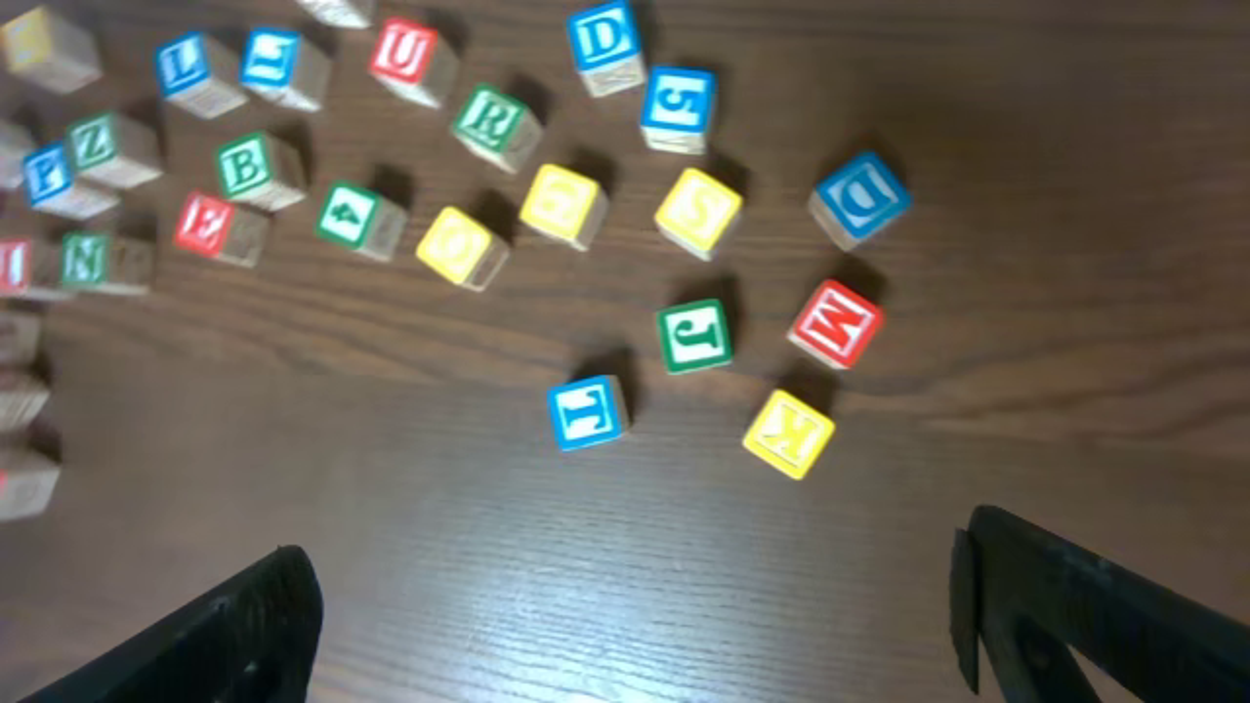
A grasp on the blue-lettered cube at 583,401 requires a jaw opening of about 0.035 meters.
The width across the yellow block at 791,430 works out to 0.031 meters.
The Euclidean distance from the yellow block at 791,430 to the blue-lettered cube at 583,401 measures 0.096 meters.
